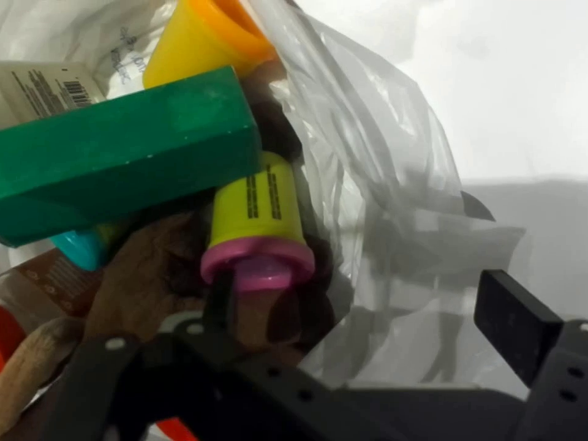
Operator: From the camera's point of view, is the green block at (113, 156) more than 40 centimetres away?
Robot: no
Operator: From the camera's point of view, is the yellow-orange pot at (198, 43) more than 25 centimetres away?
Robot: no
Operator: From the camera's point of view, is the white-capped bottle at (20, 91) more than 50 centimetres away?
Robot: no
Operator: From the camera's point of view, is the spot at (115, 275) more than 10 centimetres away?
Robot: yes
Operator: From the camera's point of view, is the spot at (199, 64) more than 8 centimetres away?
Robot: yes
Operator: From the camera's point of view, is the spot at (227, 258) more than 30 centimetres away?
Robot: no
